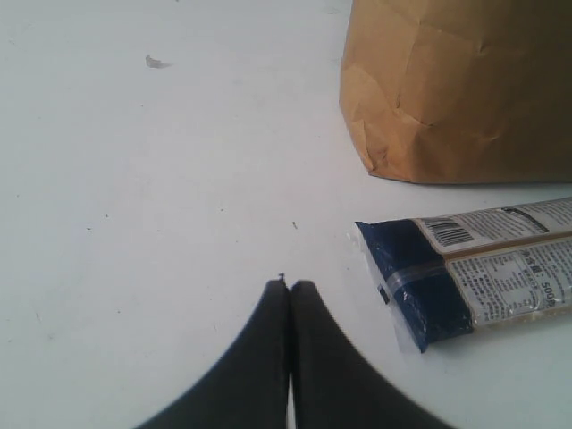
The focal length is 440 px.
Checking: how far is the spot at column 317, row 164 from the noodle pack at column 465, row 278? Answer: 0.156 metres
What's the camera's distance to the spot at column 107, row 145? Answer: 0.373 metres
Tell me how far into the scene the spot at column 14, row 192 sits, measured from the camera. Answer: 0.323 metres
What's the distance to the noodle pack at column 465, row 278 from the camera position? Answer: 0.270 metres
Which is farther from the spot the photo was taken from, the spot at column 73, row 279 or the spot at column 32, row 192? Answer: the spot at column 32, row 192
Can you tell how far the spot at column 430, row 288 is from the camera? Answer: 0.264 metres
Need to know how much deeper the spot at column 317, row 164 is than the spot at column 492, row 273. Answer: 0.104 metres
